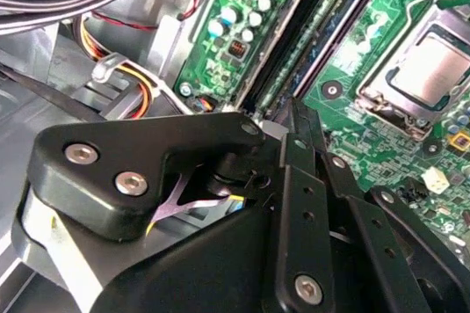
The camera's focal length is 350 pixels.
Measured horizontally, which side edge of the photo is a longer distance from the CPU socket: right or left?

left

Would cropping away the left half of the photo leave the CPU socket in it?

yes

